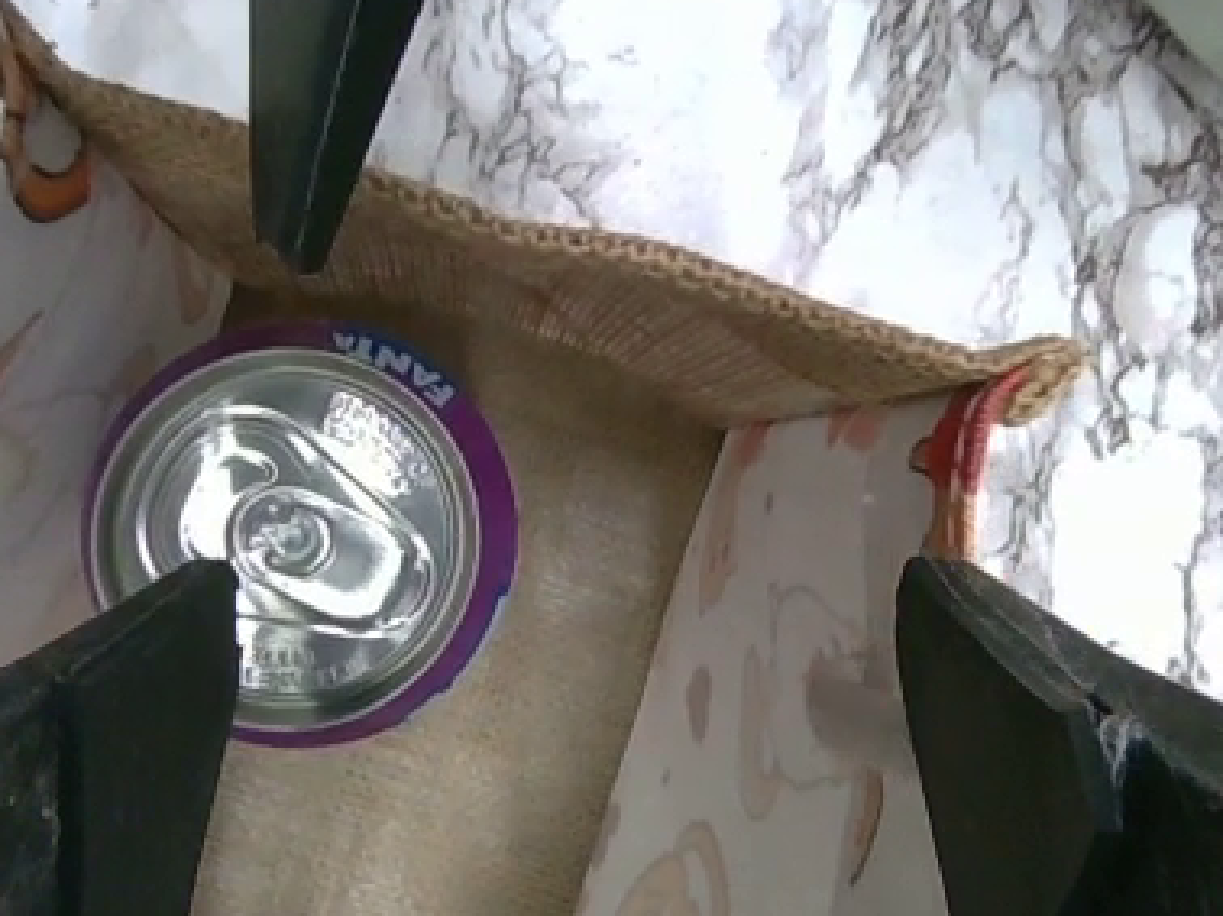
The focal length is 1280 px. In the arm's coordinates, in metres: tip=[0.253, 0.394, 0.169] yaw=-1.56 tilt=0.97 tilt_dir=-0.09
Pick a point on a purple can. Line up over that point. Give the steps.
Purple can: at (315, 458)
Spot straight below the gripper: (534, 569)
Offset right in the picture ≈ -0.032 m
Offset up in the picture ≈ 0.016 m
Picture right, in the arm's axes = (cos(yaw), sin(yaw)) = (cos(-1.56), sin(-1.56)) = (0.011, -1.000)
Picture up, in the arm's axes = (-sin(yaw), cos(yaw)) = (1.000, 0.011)
Move = offset right × picture right + offset up × picture up = -0.032 × (0.011, -1.000) + 0.016 × (1.000, 0.011) = (0.016, 0.032) m
Goal = tip + move = (0.253, 0.394) + (0.016, 0.032) = (0.269, 0.426) m
Distance to move = √(0.016² + 0.032²) = 0.036 m
Lined up to begin with (within 0.02 m)? 0.036 ≥ 0.02, so no
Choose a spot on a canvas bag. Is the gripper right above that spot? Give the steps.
Canvas bag: at (415, 888)
Spot straight below the gripper: (534, 569)
Offset right in the picture ≈ -0.018 m
Offset up in the picture ≈ -0.074 m
Picture right, in the arm's axes = (cos(yaw), sin(yaw)) = (cos(-1.56), sin(-1.56)) = (0.011, -1.000)
Picture up, in the arm's axes = (-sin(yaw), cos(yaw)) = (1.000, 0.011)
Move = offset right × picture right + offset up × picture up = -0.018 × (0.011, -1.000) + (-0.074) × (1.000, 0.011) = (-0.074, 0.017) m
Goal = tip + move = (0.253, 0.394) + (-0.074, 0.017) = (0.179, 0.411) m
Distance to move = √((-0.074)² + 0.017²) = 0.076 m
Lined up (within 0.02 m)? 0.076 ≥ 0.02, so no
